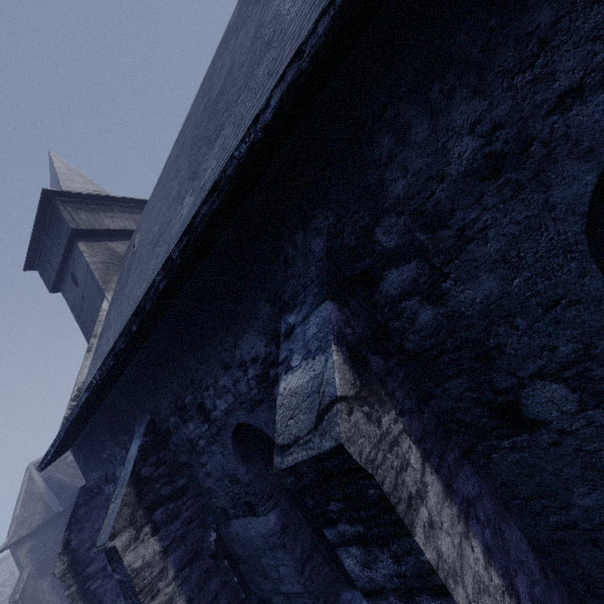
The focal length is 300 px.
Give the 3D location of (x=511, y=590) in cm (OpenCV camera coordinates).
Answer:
(132, 181, 190)

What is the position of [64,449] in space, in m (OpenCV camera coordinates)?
(-5.75, 3.58, 7.32)

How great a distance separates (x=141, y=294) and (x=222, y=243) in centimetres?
271

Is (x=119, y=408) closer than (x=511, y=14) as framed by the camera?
No

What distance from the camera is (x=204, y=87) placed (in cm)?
753

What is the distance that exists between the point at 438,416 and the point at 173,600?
445 cm

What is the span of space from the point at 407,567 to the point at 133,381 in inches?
198

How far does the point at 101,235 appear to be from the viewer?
11.5 meters

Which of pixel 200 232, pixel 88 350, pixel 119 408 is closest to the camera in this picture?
pixel 200 232

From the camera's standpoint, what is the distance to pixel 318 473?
1857 millimetres

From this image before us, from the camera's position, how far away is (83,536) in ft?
23.5

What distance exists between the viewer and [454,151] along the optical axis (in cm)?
208

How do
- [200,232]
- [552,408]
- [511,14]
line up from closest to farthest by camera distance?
[511,14] < [552,408] < [200,232]

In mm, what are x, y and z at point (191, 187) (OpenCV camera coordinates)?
(-1723, -1781, 4691)

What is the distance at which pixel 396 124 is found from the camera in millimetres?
2234

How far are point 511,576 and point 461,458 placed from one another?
0.71m

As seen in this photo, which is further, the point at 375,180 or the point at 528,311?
the point at 375,180

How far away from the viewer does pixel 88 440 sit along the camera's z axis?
23.2 feet

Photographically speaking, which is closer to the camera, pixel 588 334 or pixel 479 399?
pixel 588 334

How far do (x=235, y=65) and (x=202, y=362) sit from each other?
15.7 feet

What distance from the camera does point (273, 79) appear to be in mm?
2918

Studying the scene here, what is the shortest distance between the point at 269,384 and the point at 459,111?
303 cm

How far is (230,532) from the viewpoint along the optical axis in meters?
4.59
